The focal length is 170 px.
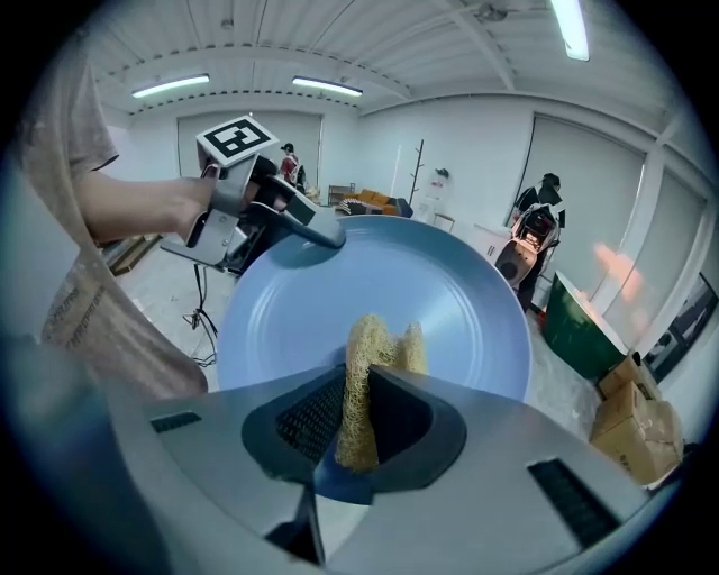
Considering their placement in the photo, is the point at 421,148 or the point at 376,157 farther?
the point at 376,157

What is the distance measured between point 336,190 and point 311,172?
830 mm

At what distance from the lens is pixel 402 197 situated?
3.174 meters

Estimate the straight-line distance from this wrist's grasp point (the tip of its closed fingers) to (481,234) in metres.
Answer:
2.332

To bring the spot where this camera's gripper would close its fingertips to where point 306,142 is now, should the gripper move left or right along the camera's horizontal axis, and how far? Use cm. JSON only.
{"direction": "left", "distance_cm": 128.7}

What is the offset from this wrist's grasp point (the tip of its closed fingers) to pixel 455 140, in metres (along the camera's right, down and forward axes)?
(1.553, -2.327, 1.890)

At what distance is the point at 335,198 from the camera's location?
4490mm

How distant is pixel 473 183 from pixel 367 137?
292.5 cm

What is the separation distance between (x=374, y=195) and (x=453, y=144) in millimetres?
1985

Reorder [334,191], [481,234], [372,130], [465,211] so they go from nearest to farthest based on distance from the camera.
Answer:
1. [481,234]
2. [465,211]
3. [372,130]
4. [334,191]

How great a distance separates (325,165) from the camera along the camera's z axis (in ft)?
12.838

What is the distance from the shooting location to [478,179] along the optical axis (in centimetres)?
196.4

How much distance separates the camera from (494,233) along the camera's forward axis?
5.314 feet

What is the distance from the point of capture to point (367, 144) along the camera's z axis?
137.32 inches

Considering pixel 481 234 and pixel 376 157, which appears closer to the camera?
pixel 481 234

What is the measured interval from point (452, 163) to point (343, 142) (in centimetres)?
299.1

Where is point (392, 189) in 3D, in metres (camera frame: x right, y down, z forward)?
(0.739, -2.032, 3.329)

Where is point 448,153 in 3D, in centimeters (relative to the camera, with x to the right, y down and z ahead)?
(147.3, -212.7, 216.4)

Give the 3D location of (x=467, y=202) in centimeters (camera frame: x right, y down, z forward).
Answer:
(168.2, -124.7, 219.5)

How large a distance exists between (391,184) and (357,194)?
41.46 inches

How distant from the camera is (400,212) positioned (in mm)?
1962

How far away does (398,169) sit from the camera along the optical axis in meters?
3.065

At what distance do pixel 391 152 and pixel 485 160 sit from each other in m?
1.995

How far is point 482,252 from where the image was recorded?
180.1cm

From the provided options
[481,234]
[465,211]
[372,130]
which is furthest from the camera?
[372,130]
